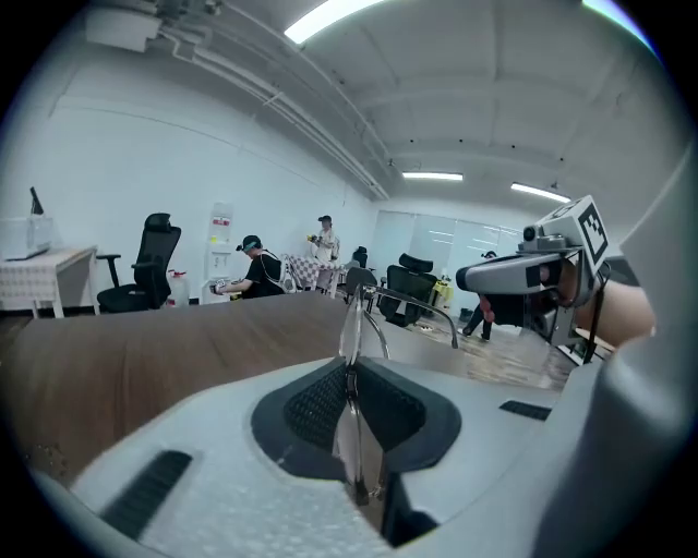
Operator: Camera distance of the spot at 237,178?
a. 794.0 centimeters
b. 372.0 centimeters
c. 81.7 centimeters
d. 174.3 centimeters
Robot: d. 174.3 centimeters
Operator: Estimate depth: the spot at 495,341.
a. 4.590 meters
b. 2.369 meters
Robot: b. 2.369 meters
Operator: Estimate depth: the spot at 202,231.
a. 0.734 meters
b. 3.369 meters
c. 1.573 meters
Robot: c. 1.573 meters
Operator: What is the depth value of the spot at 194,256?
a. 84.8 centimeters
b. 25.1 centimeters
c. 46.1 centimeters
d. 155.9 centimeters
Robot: d. 155.9 centimeters
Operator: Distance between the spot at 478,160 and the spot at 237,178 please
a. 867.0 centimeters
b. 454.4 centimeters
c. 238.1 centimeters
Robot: b. 454.4 centimeters
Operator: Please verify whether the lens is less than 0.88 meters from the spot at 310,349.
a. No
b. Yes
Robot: b. Yes
